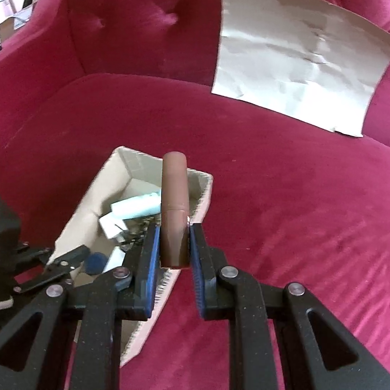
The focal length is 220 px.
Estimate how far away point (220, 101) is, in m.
0.38
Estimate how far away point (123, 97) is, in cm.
42.1
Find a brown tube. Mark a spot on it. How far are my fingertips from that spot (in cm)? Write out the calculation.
Where the fingertips would meet: at (177, 233), depth ~ 12.9 cm
Brown tube: at (173, 207), depth ~ 12.0 cm
Ahead = object depth - fingertip depth = 12.0 - 12.9 = -0.9 cm
Right of the fingertips ~ -0.2 cm
Down from the fingertips ~ -1.8 cm
Distance = sqrt(ahead**2 + right**2 + down**2) = sqrt((-0.9)**2 + (-0.2)**2 + (-1.8)**2) = 2.0 cm
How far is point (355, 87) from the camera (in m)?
0.27
